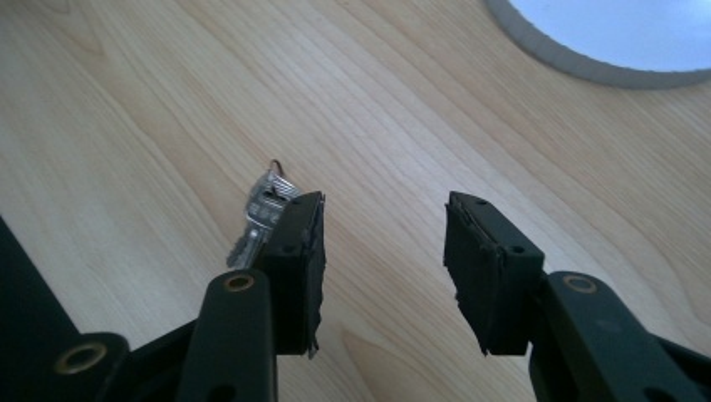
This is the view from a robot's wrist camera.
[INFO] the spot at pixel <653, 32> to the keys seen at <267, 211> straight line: 0.21 m.
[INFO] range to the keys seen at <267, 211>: 0.19 m.
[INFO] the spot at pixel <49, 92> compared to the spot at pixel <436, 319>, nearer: The spot at pixel <436, 319>.
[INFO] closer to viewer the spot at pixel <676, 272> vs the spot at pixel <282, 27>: The spot at pixel <676, 272>.
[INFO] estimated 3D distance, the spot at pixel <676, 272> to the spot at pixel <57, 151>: 0.32 m.
